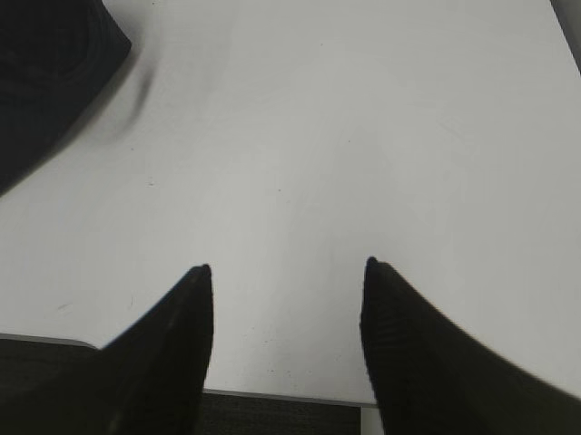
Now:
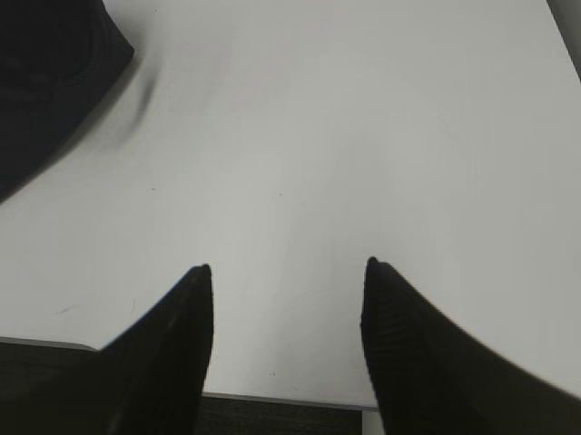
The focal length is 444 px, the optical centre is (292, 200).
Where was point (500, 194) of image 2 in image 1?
[499, 191]
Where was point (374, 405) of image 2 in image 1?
[373, 402]
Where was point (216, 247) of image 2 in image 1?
[215, 244]
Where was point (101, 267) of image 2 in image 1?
[99, 264]
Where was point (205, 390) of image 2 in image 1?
[205, 387]
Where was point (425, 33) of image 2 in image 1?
[425, 27]
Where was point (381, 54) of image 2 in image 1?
[381, 49]
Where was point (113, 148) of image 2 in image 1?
[111, 143]
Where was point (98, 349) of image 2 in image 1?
[99, 347]
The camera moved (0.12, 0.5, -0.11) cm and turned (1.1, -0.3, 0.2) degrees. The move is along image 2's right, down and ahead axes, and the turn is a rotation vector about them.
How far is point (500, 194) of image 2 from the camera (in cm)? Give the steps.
Same point in image 1: (499, 191)
Lens distortion: small
Corrected for the turn = (499, 191) rotated by (-1.1, 0.3, -0.2) degrees = (502, 199)
Parallax in y = 199 - 194 = 5 px, too small to triangulate
Estimated depth ~ 41.1 cm
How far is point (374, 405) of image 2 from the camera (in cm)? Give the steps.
Same point in image 1: (373, 402)
Lens distortion: small
Corrected for the turn = (373, 402) rotated by (-1.1, 0.3, -0.2) degrees = (377, 412)
Parallax in y = 412 - 405 = 7 px, too small to triangulate
Estimated depth ~ 30.8 cm
